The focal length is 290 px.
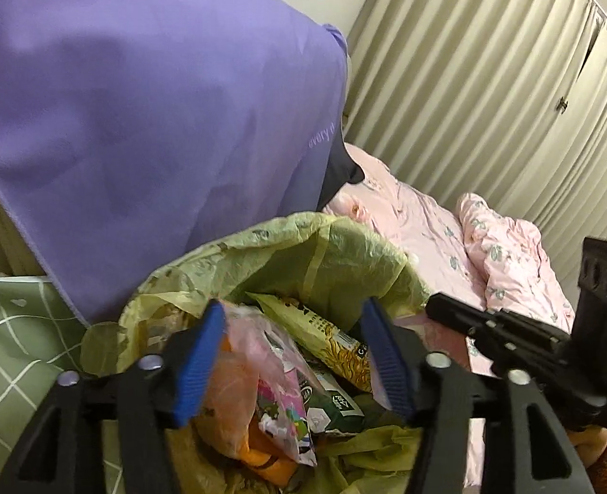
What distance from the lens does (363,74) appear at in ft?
5.07

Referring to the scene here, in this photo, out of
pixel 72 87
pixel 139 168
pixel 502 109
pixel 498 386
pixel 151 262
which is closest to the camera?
pixel 498 386

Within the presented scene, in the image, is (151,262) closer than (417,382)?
No

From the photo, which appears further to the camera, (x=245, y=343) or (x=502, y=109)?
(x=502, y=109)

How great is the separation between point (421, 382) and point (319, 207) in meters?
0.84

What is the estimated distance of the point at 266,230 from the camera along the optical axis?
0.640ft

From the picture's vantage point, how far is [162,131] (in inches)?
6.26

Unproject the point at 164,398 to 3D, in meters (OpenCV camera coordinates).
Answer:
(-0.037, 0.041, 0.065)

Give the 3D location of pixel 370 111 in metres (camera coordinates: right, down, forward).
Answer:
(0.429, -0.841, 1.676)

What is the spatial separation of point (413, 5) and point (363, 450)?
76.45 inches

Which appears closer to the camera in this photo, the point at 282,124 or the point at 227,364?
the point at 227,364

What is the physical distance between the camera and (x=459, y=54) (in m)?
1.28

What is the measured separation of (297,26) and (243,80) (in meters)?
0.25

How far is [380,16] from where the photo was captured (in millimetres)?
1295

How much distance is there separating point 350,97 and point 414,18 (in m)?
0.68

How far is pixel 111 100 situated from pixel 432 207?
1547 millimetres

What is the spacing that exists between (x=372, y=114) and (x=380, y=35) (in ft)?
1.70

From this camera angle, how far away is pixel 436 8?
115.2 cm

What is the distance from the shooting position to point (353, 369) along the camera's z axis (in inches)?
9.16

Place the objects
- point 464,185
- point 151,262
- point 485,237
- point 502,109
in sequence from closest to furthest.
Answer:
point 151,262 < point 485,237 < point 502,109 < point 464,185

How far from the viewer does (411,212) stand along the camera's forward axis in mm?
1311

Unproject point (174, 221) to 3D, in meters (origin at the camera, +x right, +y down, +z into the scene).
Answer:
(-0.090, -0.017, 0.191)

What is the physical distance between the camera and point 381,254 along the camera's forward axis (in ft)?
0.73
